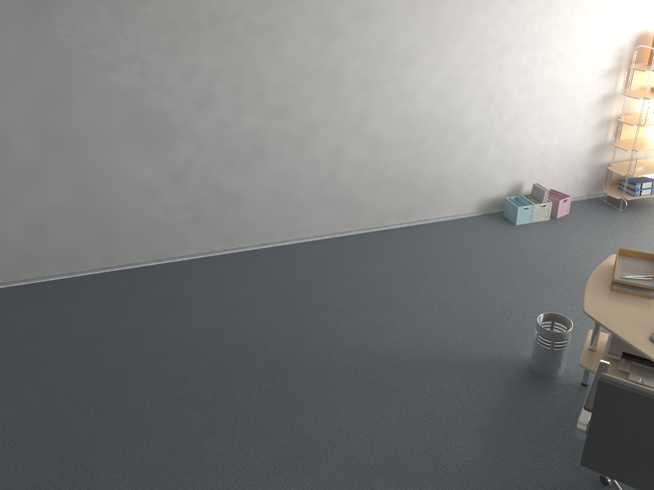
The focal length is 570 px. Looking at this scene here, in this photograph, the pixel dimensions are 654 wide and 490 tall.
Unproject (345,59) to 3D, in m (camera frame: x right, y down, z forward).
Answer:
(0.15, -1.55, 4.74)

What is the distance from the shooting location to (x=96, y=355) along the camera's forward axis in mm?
3994

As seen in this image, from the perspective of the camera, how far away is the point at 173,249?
513 centimetres

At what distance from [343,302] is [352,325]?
31 cm

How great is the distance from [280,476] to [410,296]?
1.92 metres

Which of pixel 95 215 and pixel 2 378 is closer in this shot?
pixel 2 378

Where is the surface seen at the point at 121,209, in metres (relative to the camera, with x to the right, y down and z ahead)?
(-1.76, -0.30, 4.84)

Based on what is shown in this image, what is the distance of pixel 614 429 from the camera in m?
2.22

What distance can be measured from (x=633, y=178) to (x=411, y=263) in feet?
8.96

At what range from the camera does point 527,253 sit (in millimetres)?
5025

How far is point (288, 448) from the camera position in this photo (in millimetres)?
3187

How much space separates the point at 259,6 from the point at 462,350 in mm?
3002

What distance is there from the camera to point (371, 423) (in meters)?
3.32

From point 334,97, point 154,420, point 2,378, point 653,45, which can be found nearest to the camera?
point 154,420

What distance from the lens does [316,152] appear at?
505 cm

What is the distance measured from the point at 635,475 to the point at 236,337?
265 cm

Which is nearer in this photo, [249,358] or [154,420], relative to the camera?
[154,420]

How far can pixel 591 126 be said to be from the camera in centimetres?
564

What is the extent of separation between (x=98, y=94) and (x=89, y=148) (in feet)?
1.47

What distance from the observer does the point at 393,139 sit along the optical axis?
5.17 meters

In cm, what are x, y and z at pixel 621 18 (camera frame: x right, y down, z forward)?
(270, -208, 519)

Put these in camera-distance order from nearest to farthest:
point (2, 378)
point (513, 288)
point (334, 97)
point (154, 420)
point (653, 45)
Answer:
point (154, 420) < point (2, 378) < point (513, 288) < point (334, 97) < point (653, 45)

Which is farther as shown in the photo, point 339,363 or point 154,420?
point 339,363
